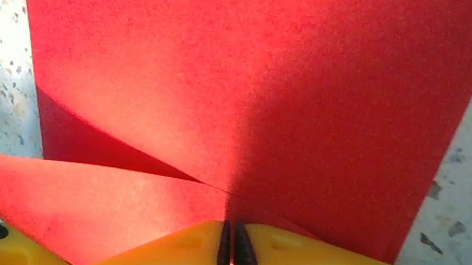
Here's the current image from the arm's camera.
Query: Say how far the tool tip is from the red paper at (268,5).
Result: 5.3 cm
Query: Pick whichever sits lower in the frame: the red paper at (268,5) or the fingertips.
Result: the fingertips
